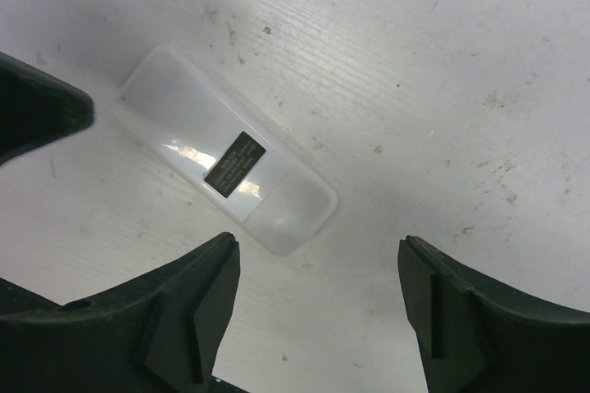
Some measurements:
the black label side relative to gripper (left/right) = left
